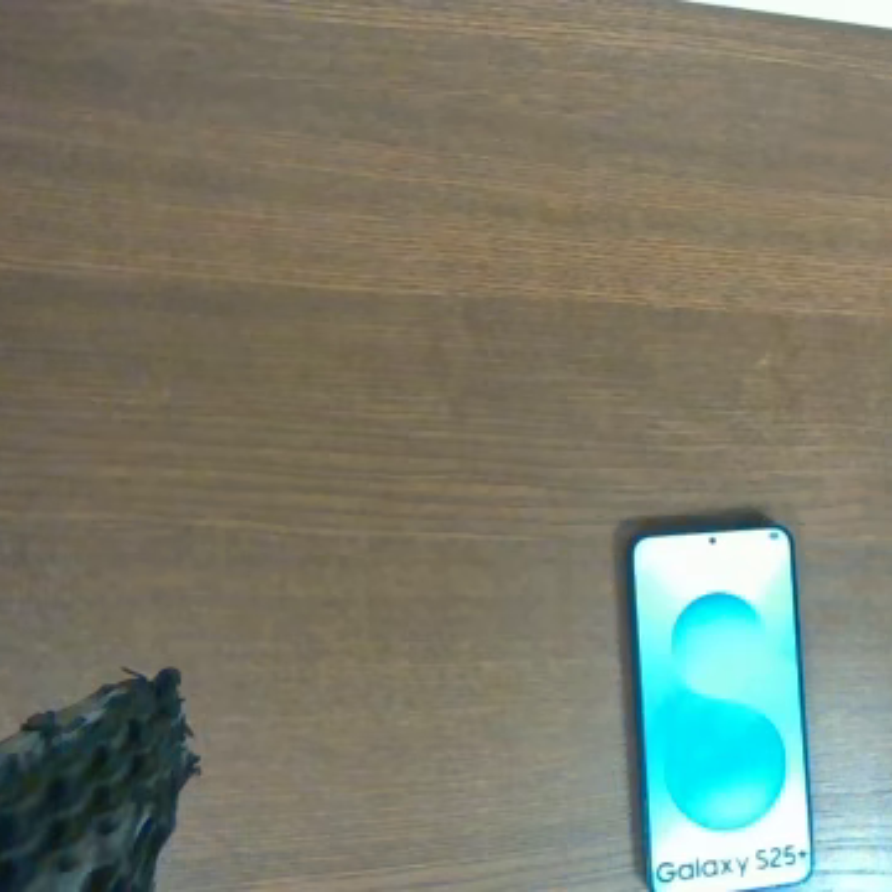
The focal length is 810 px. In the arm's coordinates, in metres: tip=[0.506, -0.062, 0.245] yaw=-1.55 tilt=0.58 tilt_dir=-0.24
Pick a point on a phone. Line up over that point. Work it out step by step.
Phone: pixel (712, 581)
Where the gripper would land: (462, 587)
Error right in the picture ~ 0.108 m
Error up in the picture ~ 0.004 m
Picture right, in the arm's axes = (cos(yaw), sin(yaw)) = (cos(-1.55), sin(-1.55)) = (0.021, -1.000)
Picture up, in the arm's axes = (-sin(yaw), cos(yaw)) = (1.000, 0.021)
Move = error right * picture right + error up * picture up = 0.108 * (0.021, -1.000) + 0.004 * (1.000, 0.021) = (0.006, -0.108) m
Target = tip + move = (0.506, -0.062) + (0.006, -0.108) = (0.512, -0.170) m
Length of the move = sqrt(0.006**2 + (-0.108)**2) = 0.108 m
Lined up already (within 0.02 m)? 0.108 >= 0.02, so no
